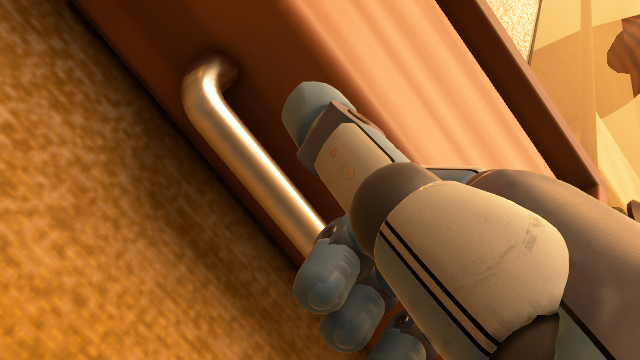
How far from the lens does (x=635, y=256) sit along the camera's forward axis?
0.075m

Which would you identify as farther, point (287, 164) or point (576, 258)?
point (287, 164)

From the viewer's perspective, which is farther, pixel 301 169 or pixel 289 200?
pixel 301 169

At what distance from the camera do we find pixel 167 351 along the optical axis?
235mm

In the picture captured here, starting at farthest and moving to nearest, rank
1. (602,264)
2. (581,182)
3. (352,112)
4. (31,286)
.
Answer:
(581,182) → (31,286) → (352,112) → (602,264)

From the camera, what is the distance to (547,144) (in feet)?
1.298

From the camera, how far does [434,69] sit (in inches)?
12.21

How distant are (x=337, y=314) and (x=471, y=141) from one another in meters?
0.174

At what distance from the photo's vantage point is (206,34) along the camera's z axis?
0.824 feet

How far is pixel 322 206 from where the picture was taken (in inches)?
10.95

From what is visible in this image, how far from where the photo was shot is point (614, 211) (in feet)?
0.316

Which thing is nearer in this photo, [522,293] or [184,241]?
[522,293]

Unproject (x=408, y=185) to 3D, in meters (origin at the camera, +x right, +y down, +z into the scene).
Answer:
(0.015, 0.001, 0.102)

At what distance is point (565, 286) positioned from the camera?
0.256 ft

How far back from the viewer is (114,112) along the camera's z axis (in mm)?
264

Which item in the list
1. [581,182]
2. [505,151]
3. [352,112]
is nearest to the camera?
[352,112]

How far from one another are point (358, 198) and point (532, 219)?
0.030 m

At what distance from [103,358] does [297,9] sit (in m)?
0.147

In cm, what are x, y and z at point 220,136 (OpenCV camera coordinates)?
(-3.8, -1.7, 23.5)

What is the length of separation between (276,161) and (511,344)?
0.203 meters

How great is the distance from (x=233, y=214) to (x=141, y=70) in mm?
78

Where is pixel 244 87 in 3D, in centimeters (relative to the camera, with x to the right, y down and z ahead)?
(-3.2, -3.9, 25.9)

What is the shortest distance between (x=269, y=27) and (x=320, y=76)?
28mm
